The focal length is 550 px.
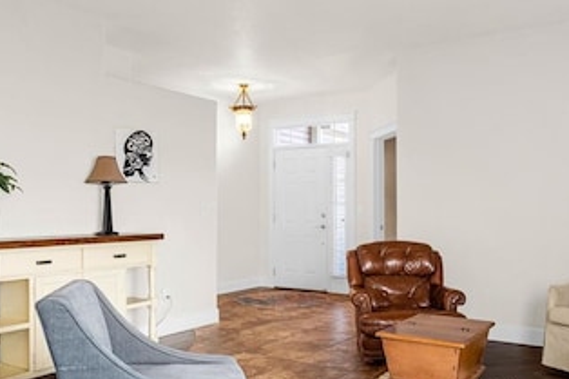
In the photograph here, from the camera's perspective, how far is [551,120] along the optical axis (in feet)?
14.7

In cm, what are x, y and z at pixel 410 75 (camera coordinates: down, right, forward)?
(-109, 123, 526)

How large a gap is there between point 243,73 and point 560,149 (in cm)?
345

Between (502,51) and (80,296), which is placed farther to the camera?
(502,51)

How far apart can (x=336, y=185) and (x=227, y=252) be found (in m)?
1.77

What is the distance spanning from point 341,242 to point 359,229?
378 mm

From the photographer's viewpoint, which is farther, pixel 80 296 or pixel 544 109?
pixel 544 109

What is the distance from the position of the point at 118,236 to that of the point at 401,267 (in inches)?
87.4

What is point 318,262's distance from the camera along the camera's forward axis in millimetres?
7545

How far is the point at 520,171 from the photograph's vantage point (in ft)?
15.1

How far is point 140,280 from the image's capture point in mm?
4760

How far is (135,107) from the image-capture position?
4865 millimetres

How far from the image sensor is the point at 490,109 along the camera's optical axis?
4.78m

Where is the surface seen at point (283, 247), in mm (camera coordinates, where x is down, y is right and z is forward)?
(847, 7, 7912)

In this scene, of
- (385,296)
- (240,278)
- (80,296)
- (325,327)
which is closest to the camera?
(80,296)

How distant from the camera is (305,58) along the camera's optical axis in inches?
221

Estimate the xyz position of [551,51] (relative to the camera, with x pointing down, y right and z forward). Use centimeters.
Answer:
(-114, 224, 449)

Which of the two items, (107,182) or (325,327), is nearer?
(107,182)

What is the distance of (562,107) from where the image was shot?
4425mm

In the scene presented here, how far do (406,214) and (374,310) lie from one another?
1.47m

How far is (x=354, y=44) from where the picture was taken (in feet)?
16.8

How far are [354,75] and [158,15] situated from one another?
2.56 metres

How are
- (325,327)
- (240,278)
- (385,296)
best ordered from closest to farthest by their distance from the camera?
(385,296), (325,327), (240,278)
